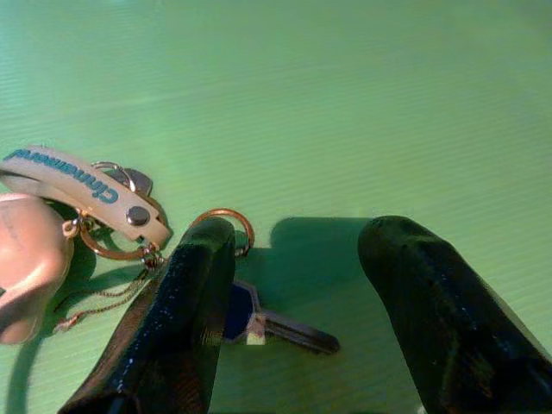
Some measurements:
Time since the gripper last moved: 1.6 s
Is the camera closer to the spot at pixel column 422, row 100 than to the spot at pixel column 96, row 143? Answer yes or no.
No

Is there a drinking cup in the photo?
No

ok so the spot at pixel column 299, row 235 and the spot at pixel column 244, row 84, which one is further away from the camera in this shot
It's the spot at pixel column 244, row 84.

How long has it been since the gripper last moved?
1.6 s

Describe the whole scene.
Two dark gripper fingers reach over a green surface with fine lines across it. A key with a dark blue head lies between them, partly hidden by the left finger. On the left are metal rings, a thin chain, a pale strap with blue lettering and a rounded pinkish charm.

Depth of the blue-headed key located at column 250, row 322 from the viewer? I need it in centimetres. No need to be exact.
11 cm from the camera.

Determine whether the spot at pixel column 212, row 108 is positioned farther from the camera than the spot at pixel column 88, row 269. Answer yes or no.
Yes

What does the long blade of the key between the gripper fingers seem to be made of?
Metal

